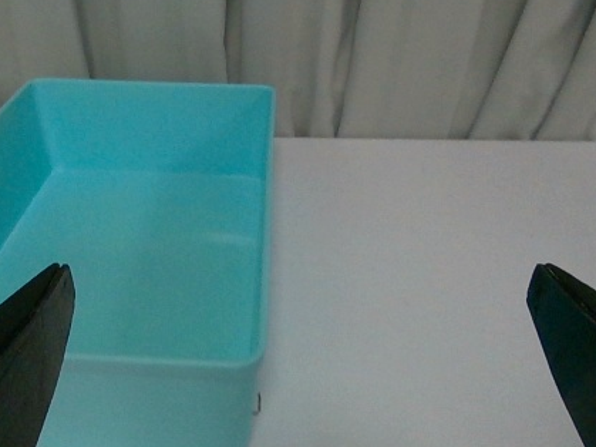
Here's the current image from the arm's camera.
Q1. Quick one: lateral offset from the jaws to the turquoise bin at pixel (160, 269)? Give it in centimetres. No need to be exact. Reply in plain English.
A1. 7 centimeters to the left to line up with the turquoise bin.

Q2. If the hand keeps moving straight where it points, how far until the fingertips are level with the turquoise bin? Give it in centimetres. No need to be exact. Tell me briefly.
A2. Around 28 centimeters forward.

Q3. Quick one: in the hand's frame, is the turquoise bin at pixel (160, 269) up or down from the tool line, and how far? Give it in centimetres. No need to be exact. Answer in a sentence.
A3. In the gripper frame, the vertical correction needed to align with the turquoise bin at pixel (160, 269) is 25 centimeters down.

